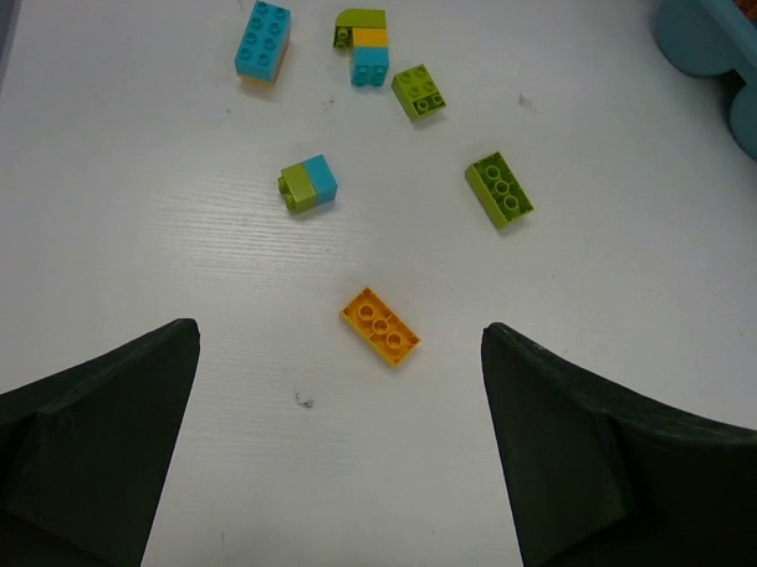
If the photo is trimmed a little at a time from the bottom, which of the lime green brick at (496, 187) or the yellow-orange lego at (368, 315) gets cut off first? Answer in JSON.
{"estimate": "the yellow-orange lego"}
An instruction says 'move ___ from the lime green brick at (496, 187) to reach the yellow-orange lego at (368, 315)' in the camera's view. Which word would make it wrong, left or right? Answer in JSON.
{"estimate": "right"}
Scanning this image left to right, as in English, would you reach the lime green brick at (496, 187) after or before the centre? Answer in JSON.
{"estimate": "after"}
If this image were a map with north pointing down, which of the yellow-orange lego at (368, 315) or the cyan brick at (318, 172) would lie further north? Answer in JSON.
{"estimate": "the yellow-orange lego"}
